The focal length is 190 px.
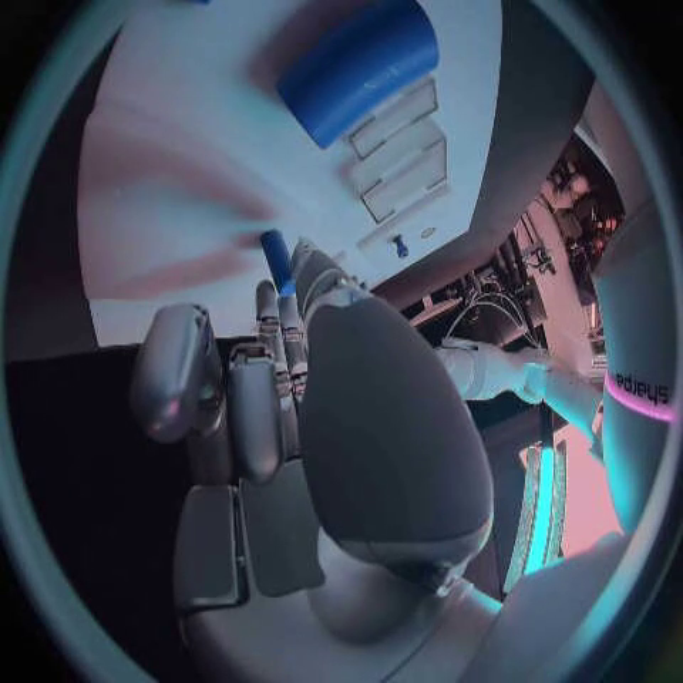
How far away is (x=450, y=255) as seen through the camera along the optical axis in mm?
366

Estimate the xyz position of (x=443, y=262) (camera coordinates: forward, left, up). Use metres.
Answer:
(0.390, -0.242, 0.145)

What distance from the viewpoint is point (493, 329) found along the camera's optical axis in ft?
4.41

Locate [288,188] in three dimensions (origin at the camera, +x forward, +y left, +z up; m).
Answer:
(0.109, 0.033, 0.080)

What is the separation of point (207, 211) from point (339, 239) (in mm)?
125

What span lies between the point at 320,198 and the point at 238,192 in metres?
0.06

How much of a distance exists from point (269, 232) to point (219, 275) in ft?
0.21

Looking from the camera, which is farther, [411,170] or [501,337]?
[501,337]

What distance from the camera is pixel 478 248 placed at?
0.40 meters

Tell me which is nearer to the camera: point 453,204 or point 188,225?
point 188,225

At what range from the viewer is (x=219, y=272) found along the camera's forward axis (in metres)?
0.15

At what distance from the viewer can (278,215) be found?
0.12 m

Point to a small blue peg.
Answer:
[278,256]

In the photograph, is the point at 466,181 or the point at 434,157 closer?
the point at 434,157

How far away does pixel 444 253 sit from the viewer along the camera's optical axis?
0.35m

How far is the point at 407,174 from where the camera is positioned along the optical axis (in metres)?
0.11

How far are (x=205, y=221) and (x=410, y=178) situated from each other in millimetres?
144

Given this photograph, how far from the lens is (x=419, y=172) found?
113 mm
